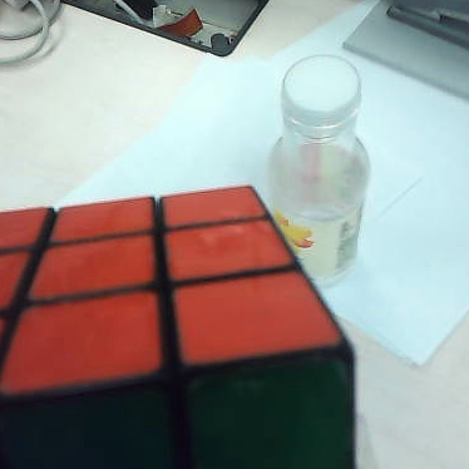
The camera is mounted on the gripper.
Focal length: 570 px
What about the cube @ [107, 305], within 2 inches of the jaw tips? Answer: yep
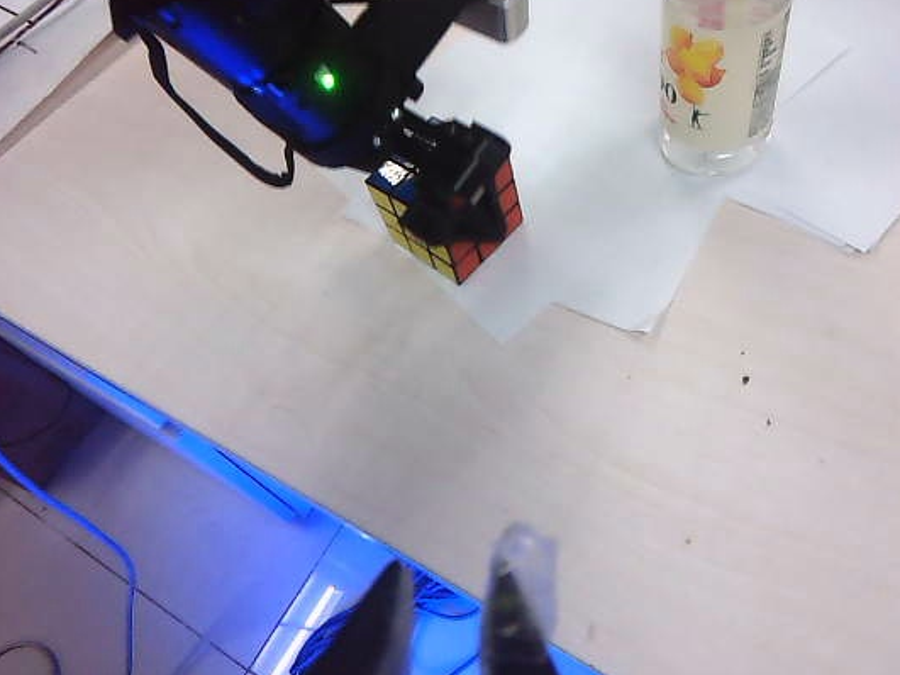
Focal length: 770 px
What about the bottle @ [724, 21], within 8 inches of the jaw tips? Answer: nope
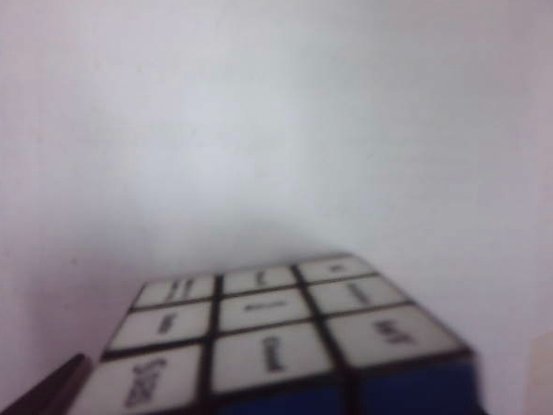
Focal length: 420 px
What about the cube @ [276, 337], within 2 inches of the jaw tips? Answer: yep
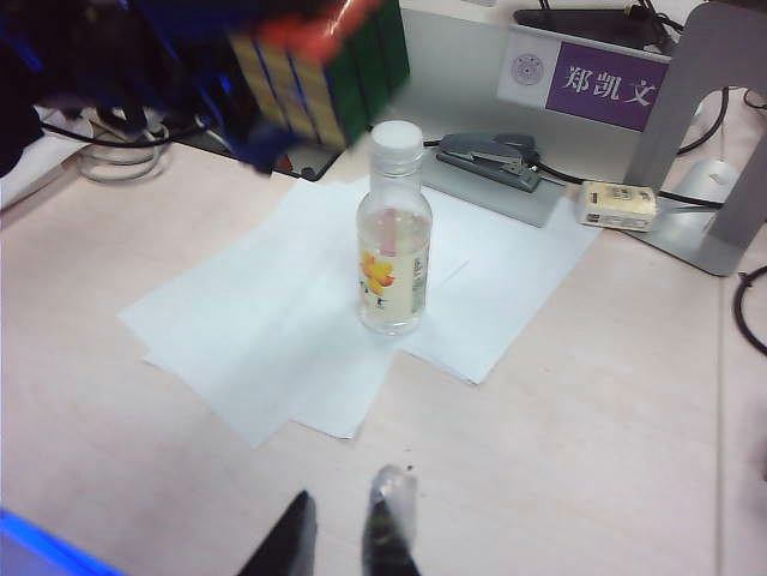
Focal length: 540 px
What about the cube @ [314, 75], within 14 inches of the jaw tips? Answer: yep
